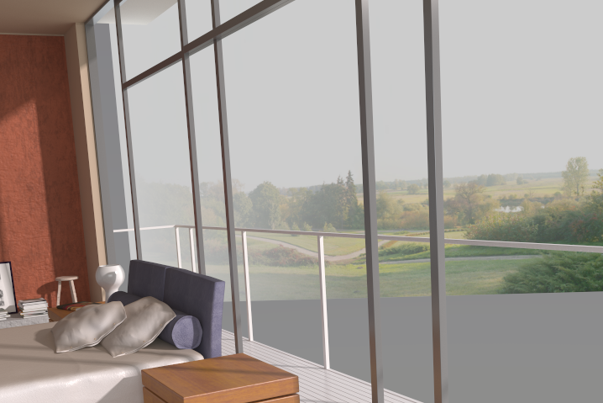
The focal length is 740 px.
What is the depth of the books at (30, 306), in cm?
773.0
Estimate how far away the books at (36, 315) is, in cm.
774.6
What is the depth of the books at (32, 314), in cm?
774.8
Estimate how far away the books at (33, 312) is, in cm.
772.1
